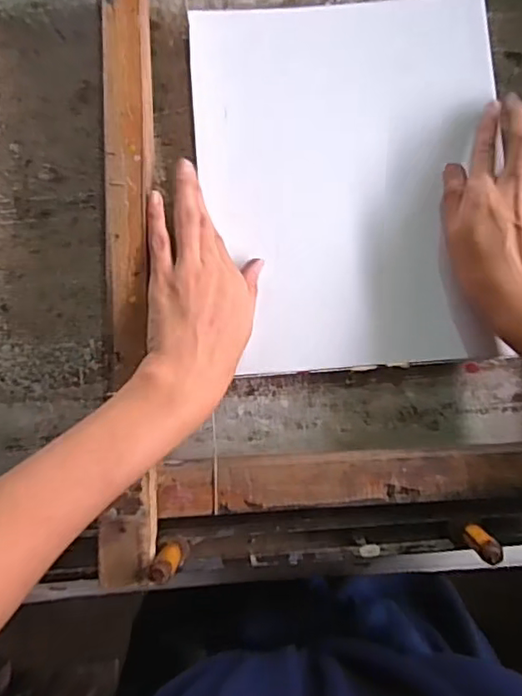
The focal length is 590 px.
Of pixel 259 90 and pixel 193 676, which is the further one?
pixel 259 90

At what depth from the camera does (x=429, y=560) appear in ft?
1.393

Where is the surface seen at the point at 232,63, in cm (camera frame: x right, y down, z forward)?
(-2.2, -21.7, 41.9)

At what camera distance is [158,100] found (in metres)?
0.429

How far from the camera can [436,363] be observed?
1.377 ft

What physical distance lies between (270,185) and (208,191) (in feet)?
0.150

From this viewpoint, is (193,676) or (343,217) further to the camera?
(343,217)

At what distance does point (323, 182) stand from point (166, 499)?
240 mm

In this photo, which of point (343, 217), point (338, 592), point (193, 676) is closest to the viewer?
point (193, 676)

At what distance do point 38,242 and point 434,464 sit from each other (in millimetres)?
315

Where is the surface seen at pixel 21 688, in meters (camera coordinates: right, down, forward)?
(-0.433, 0.602, 1.153)

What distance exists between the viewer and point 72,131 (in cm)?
43.0

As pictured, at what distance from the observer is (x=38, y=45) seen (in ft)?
1.423

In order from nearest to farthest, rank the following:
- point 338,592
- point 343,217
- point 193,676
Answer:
point 193,676 < point 343,217 < point 338,592

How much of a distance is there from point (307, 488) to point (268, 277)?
0.478ft

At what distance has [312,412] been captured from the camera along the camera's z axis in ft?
1.400

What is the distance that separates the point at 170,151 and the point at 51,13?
15.1cm

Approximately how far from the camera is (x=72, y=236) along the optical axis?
0.428 metres

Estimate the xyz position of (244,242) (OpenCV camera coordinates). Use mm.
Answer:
(-12, -80, 420)

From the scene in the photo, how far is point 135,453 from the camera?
331 mm

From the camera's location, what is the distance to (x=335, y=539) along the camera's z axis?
1.307 feet

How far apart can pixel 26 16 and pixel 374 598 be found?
529 millimetres
